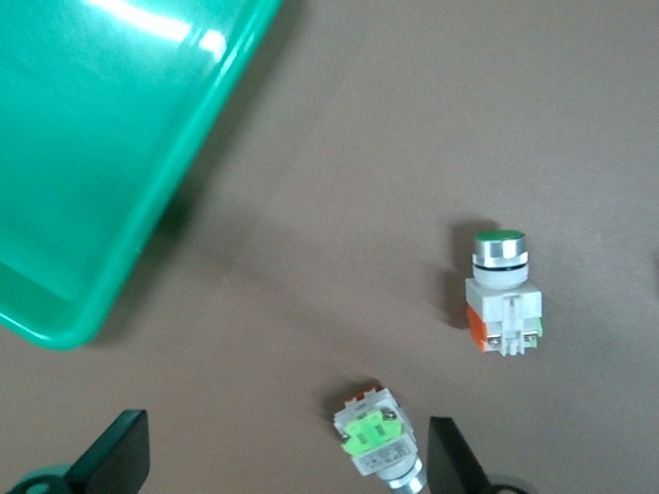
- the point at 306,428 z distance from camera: 29.9 cm
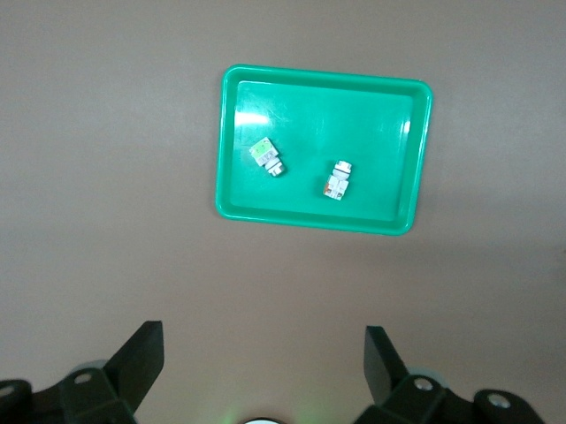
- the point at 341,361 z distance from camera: 66.1 cm
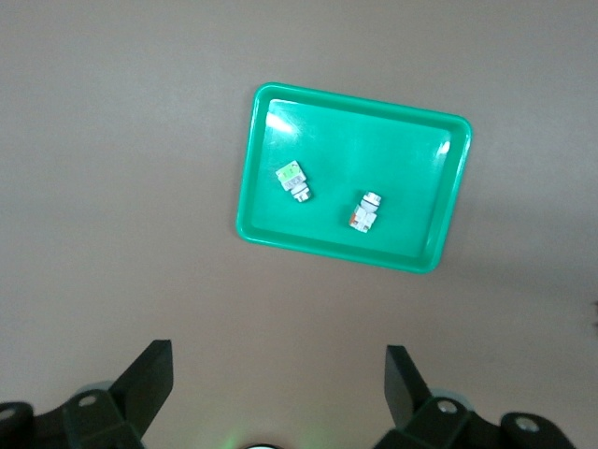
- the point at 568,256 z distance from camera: 60.2 cm
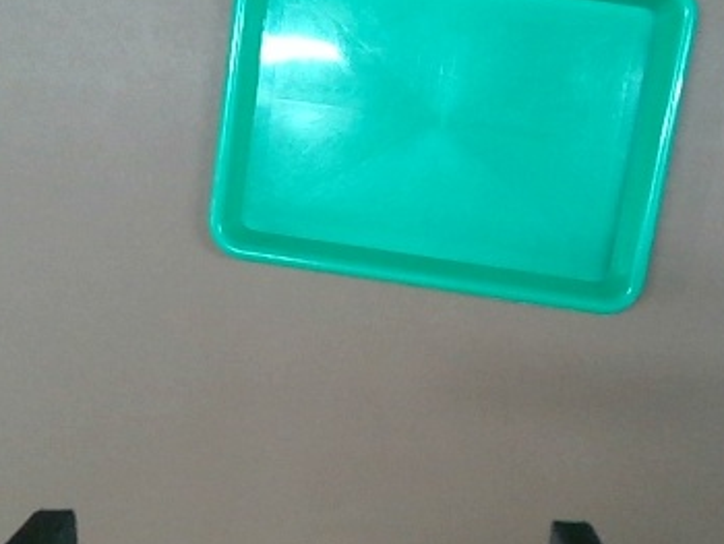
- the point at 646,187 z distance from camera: 60.0 cm
